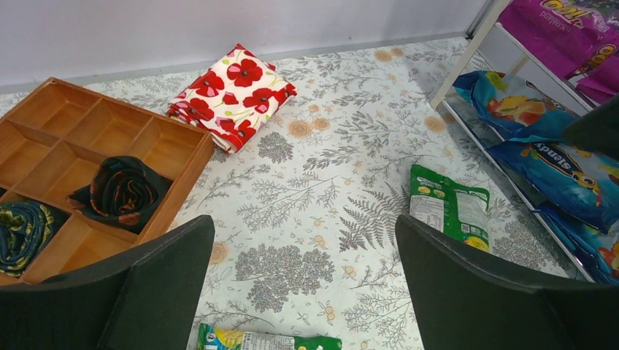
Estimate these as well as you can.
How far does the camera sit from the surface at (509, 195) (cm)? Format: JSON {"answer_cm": 53.7}
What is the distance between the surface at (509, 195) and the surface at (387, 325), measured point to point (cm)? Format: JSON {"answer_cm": 32.3}
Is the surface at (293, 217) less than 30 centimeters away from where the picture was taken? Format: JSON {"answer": false}
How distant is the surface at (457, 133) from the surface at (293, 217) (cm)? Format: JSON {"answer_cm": 36.4}
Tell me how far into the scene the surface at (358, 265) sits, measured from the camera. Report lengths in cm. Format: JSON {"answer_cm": 43.4}
